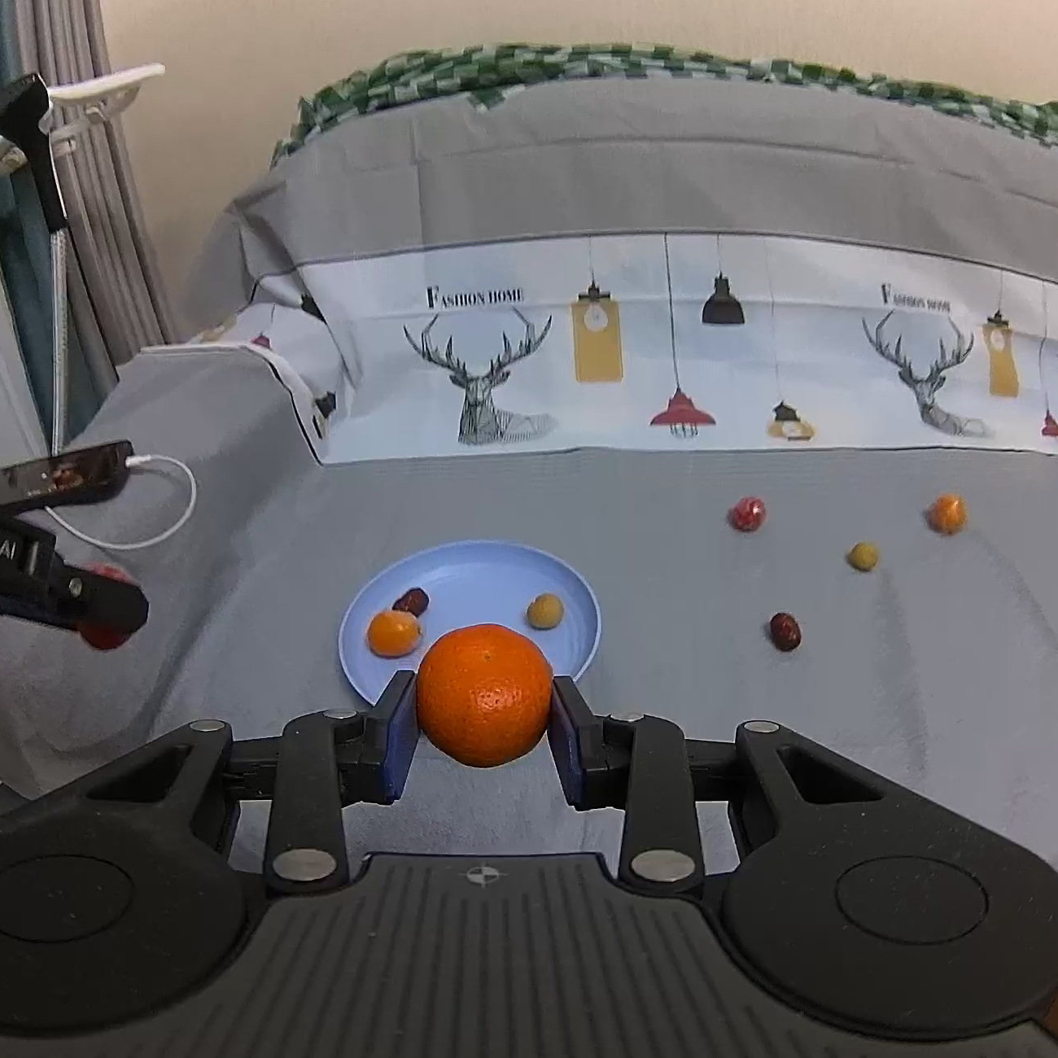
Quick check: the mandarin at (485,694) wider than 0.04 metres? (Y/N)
N.
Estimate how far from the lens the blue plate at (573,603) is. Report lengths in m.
Around 0.477 metres.
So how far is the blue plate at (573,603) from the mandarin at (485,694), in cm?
Around 36.1 centimetres.
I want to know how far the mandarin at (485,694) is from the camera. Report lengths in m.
Around 0.123 metres.
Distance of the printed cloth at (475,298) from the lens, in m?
Around 0.752 metres.
